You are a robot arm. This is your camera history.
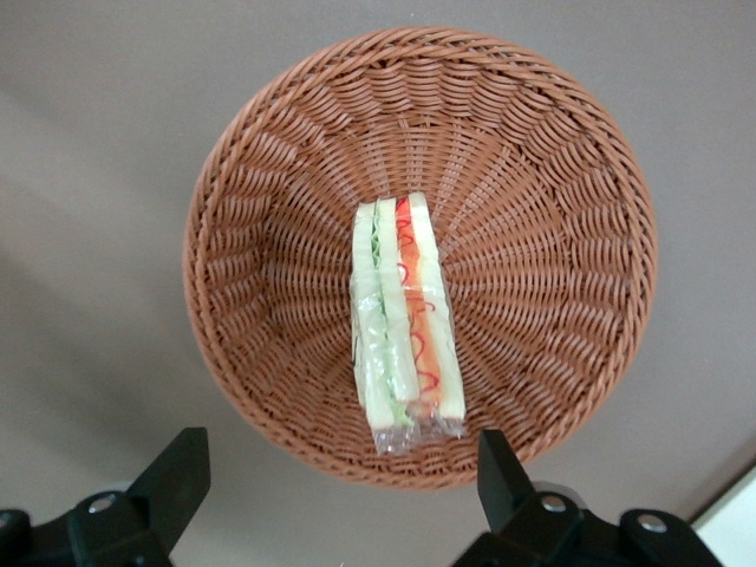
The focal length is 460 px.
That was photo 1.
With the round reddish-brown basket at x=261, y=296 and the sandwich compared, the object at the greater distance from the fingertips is the round reddish-brown basket.
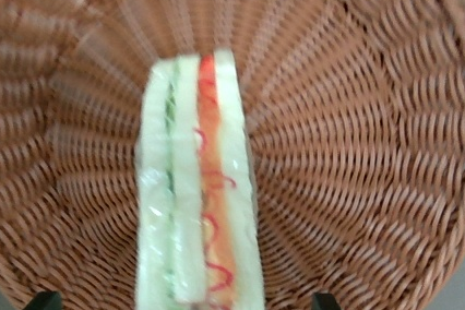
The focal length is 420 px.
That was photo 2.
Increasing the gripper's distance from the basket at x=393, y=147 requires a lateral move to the left.
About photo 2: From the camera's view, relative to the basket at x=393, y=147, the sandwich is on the left.
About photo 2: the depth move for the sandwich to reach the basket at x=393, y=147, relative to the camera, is farther
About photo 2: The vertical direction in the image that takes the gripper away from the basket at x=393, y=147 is down.
